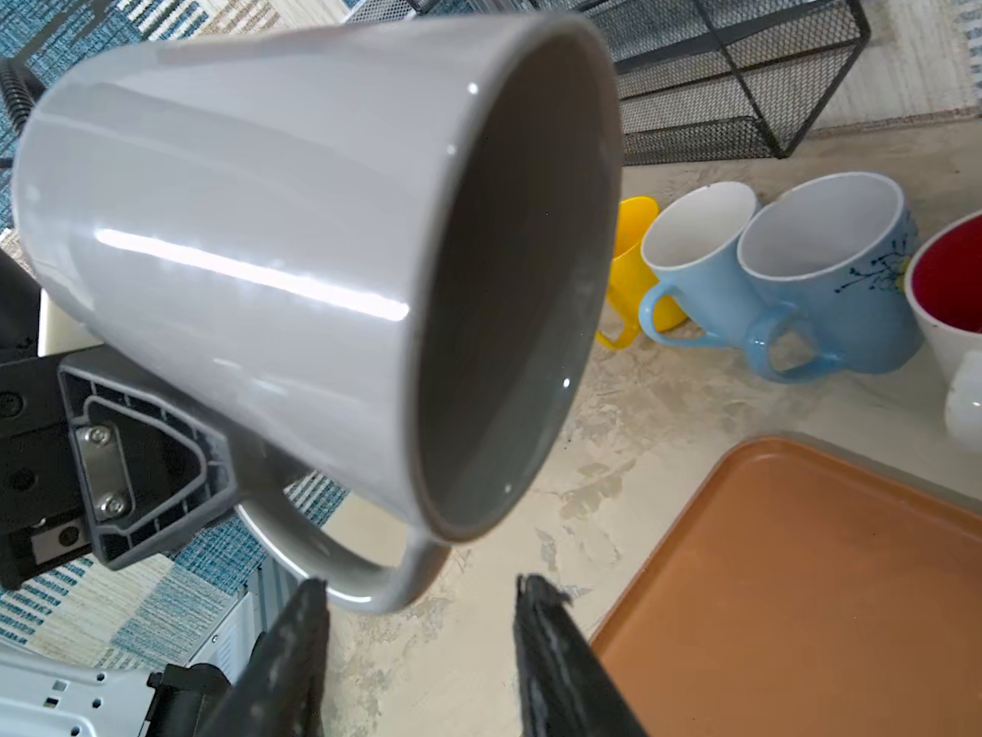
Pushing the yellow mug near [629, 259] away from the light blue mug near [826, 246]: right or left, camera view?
left
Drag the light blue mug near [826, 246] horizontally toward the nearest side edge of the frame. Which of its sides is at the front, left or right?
right
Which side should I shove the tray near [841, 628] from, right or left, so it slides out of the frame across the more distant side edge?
right
